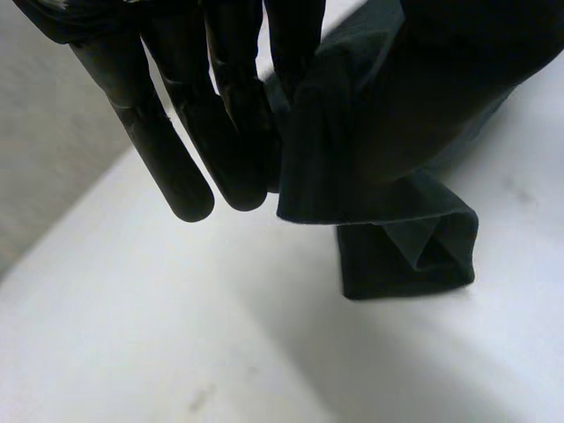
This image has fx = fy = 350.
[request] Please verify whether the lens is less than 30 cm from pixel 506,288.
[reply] Yep
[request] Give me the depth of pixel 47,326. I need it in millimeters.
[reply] 463 mm
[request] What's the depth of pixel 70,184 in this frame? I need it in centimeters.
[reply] 67.6 cm
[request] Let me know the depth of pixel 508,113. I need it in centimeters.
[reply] 27.1 cm
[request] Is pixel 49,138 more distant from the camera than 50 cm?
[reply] Yep
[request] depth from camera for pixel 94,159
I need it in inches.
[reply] 27.1 in
